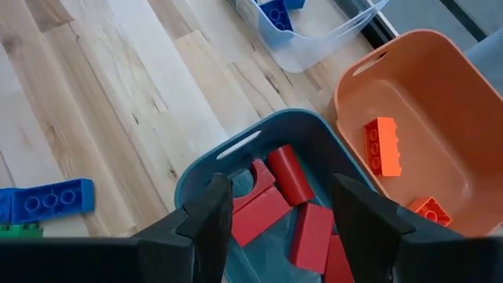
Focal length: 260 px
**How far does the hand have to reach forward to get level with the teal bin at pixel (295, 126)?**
Close to 14.0 cm.

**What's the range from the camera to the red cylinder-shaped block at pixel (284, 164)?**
Its depth is about 25.7 cm.

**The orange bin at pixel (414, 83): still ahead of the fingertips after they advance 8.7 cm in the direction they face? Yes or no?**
yes

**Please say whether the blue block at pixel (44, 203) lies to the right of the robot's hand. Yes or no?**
no

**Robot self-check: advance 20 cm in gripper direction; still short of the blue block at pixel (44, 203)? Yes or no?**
no

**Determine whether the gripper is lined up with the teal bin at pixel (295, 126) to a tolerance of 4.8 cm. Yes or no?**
yes

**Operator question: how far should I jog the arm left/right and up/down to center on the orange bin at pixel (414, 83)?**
Just 17.9 cm to the right and 1.6 cm up.

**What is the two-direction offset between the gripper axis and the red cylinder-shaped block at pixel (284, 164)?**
In the gripper frame, pointing the fingers straight at the red cylinder-shaped block at pixel (284, 164) calls for a shift of 1.8 cm to the right and 5.4 cm down.

